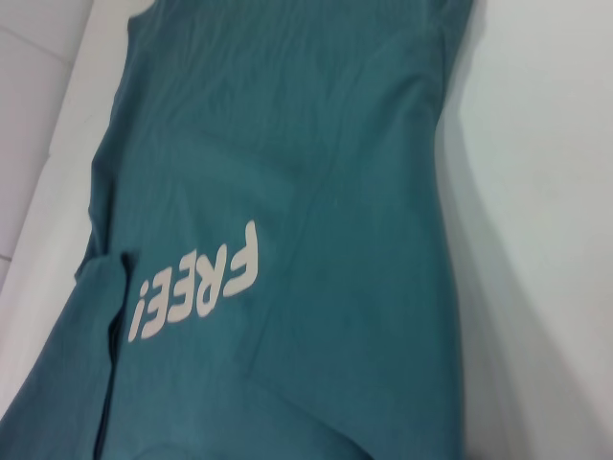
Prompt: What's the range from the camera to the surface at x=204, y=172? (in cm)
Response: Its depth is about 46.9 centimetres.

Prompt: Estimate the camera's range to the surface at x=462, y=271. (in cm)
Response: I'd say 26.5 centimetres.

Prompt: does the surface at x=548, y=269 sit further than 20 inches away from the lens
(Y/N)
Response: N

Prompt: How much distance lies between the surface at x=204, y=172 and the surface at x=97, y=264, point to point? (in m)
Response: Approximately 0.173 metres.

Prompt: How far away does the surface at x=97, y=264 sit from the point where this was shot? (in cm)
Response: About 56.4 centimetres from the camera.

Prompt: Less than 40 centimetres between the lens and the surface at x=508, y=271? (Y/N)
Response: Y

